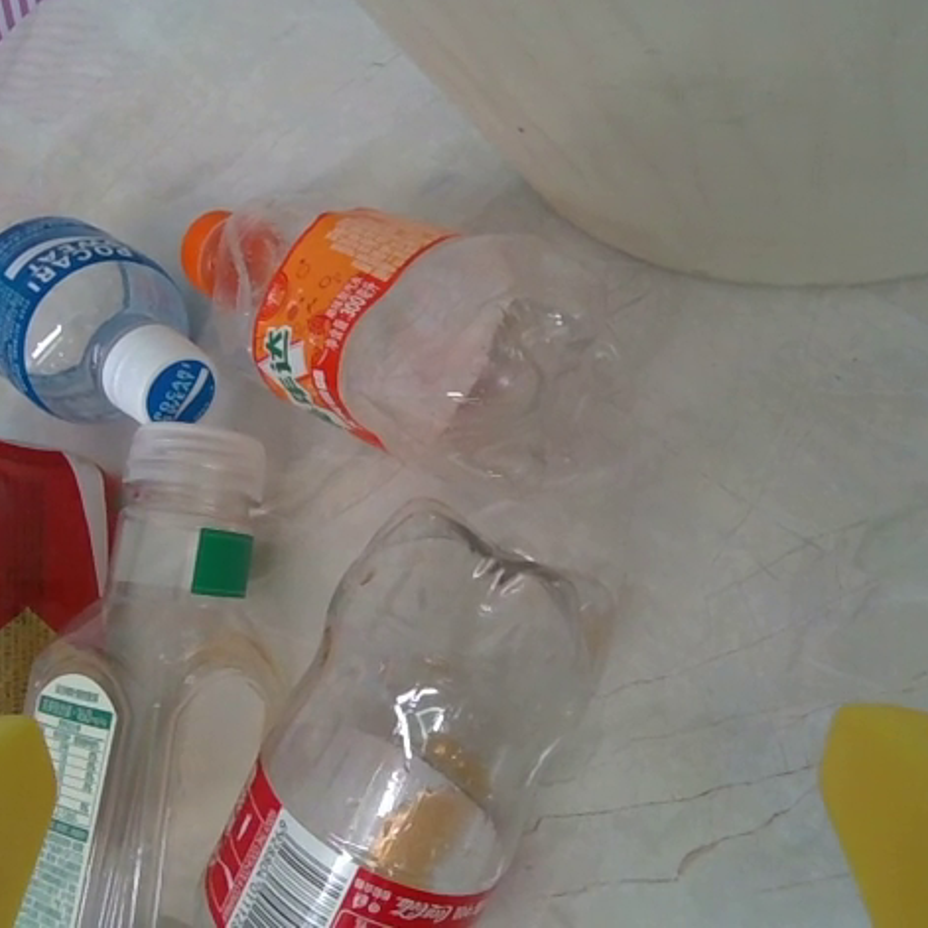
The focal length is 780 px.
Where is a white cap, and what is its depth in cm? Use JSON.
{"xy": [156, 375], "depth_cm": 23.4}
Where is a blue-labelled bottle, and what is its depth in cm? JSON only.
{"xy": [71, 316], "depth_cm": 24.5}
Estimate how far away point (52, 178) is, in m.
0.368
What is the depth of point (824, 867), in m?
0.160
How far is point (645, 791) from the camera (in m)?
0.180
